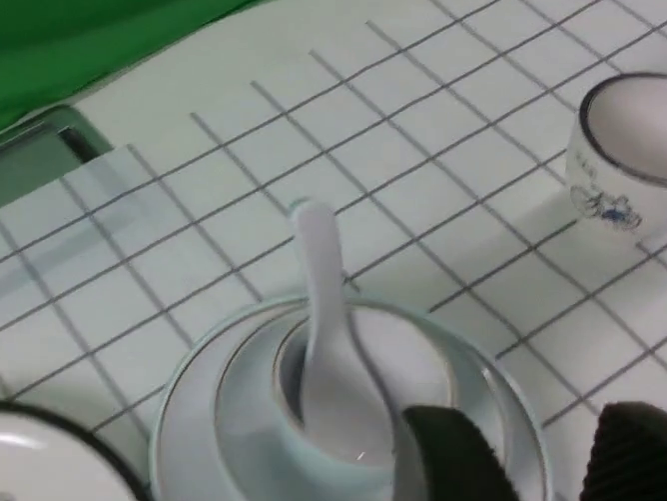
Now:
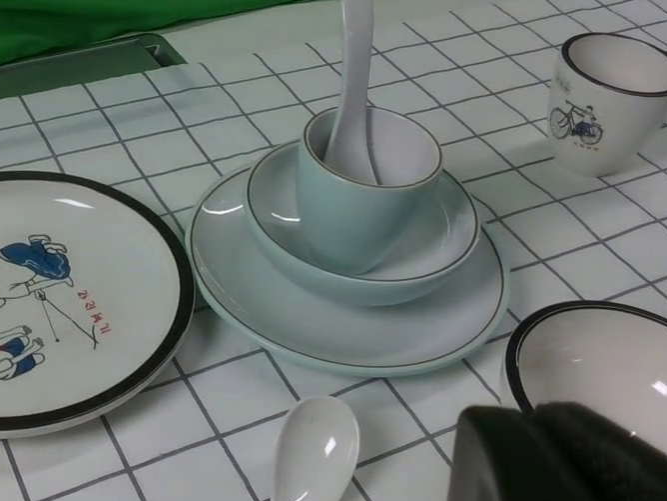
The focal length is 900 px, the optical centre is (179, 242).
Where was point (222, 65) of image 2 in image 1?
[155, 144]
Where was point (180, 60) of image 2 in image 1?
[103, 145]
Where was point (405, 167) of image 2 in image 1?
[412, 369]
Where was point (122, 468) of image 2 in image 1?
out of view
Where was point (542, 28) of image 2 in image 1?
out of view
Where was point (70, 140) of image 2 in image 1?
out of view
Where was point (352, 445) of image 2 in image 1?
out of view
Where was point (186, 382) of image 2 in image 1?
out of view
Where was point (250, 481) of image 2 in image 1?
out of view
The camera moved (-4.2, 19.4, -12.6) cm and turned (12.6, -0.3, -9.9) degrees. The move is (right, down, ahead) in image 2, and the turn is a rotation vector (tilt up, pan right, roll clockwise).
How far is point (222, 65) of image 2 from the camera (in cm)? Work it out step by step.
Match in image 1: (155, 144)
Lens distortion: small
Corrected for the turn = (155, 144) rotated by (-12.6, 0.3, 9.9) degrees = (160, 339)
Shift in y = 339 - 65 = 274 px
Pixels from centre = 339 - 242 = 97 px
Depth = (focal length · move down - pixels from centre · move ahead) / shift = (900 · 19.4 - 97 · (-12.6)) / 274 = (17460 - (-1222.2)) / 274 = 18682.2 / 274 = 68.2 cm
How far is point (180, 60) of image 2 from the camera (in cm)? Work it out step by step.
Match in image 1: (103, 145)
Lens distortion: small
Corrected for the turn = (103, 145) rotated by (-12.6, 0.3, 9.9) degrees = (108, 331)
Shift in y = 331 - 60 = 271 px
Pixels from centre = 331 - 242 = 89 px
Depth = (focal length · move down - pixels from centre · move ahead) / shift = (900 · 19.4 - 89 · (-12.6)) / 271 = (17460 - (-1121.4)) / 271 = 18581.4 / 271 = 68.6 cm
